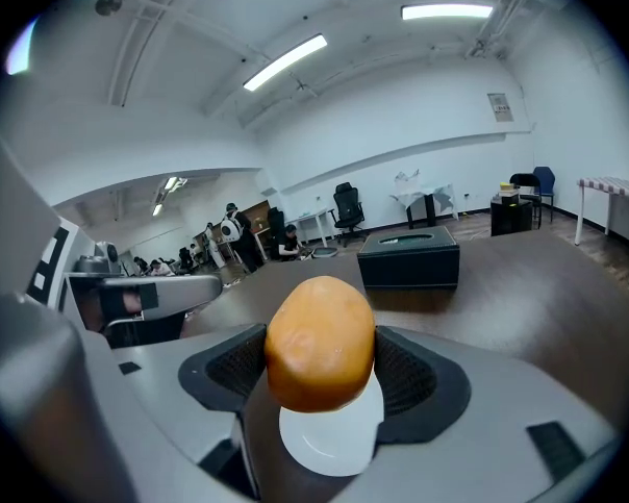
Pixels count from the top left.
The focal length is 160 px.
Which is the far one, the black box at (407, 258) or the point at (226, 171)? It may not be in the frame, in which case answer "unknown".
the point at (226, 171)

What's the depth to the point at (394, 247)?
31.3 cm

